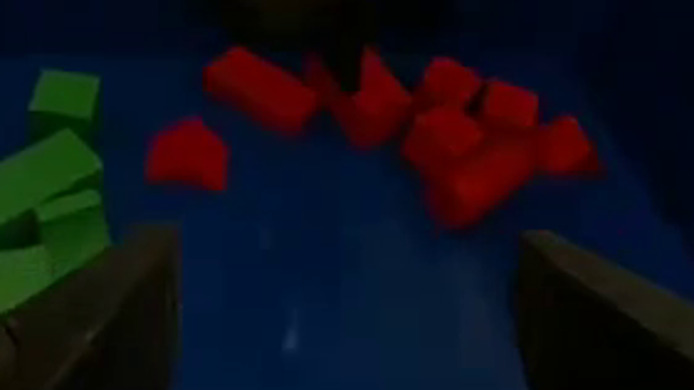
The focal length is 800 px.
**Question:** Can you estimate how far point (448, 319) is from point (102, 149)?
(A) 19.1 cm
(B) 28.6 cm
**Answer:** A

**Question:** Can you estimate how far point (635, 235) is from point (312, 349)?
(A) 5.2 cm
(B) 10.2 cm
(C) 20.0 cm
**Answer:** C

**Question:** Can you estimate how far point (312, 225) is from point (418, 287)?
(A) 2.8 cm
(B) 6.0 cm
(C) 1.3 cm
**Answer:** B

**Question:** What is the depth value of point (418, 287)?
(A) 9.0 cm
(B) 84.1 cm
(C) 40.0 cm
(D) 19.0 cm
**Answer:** C

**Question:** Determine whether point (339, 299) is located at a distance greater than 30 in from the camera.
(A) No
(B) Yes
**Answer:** A

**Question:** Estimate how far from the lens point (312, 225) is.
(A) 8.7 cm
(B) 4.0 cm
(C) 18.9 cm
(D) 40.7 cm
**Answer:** D

